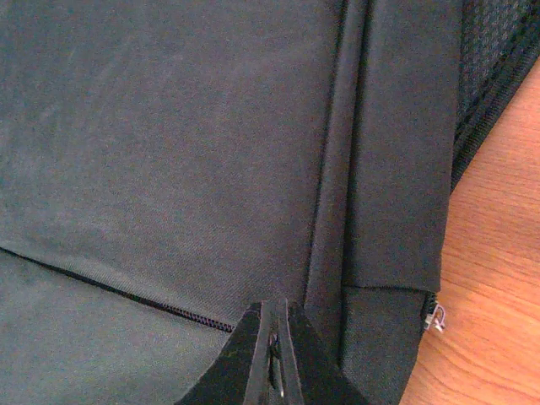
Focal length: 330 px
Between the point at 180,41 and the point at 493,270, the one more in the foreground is the point at 493,270.
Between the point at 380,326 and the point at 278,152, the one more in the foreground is the point at 380,326.
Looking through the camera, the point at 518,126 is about 0.16 metres away.
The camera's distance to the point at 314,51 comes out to 0.16 metres.
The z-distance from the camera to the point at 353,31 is 0.15 metres.
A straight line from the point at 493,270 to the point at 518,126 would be 0.07 metres long.
